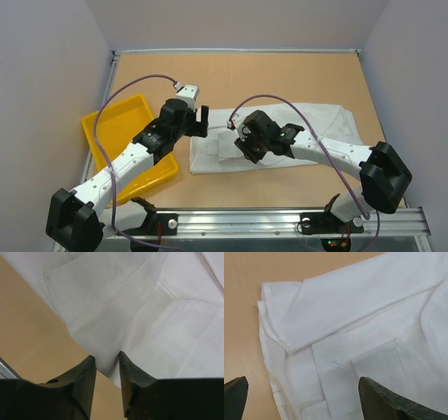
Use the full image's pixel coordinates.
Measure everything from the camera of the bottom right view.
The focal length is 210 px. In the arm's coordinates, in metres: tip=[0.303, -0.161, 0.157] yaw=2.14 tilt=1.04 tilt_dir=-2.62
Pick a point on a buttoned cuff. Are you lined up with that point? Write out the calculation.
Buttoned cuff: pixel (336, 368)
Where the gripper would land if lowered straight down: (297, 385)
Gap right in the image: about 0.053 m
Gap up in the image: about 0.023 m
Image right, in the arm's axes = (cos(yaw), sin(yaw)) = (cos(2.14), sin(2.14)) = (-0.539, 0.842)
Image up, in the arm's axes = (-sin(yaw), cos(yaw)) = (-0.842, -0.539)
Move = gap right * image right + gap up * image up = 0.053 * (-0.539, 0.842) + 0.023 * (-0.842, -0.539) = (-0.048, 0.032) m
Goal = tip + move = (0.303, -0.161) + (-0.048, 0.032) = (0.255, -0.129) m
Distance to move = sqrt((-0.048)^2 + 0.032^2) = 0.058 m
Lined up (within 0.02 m)? 0.058 >= 0.02, so no
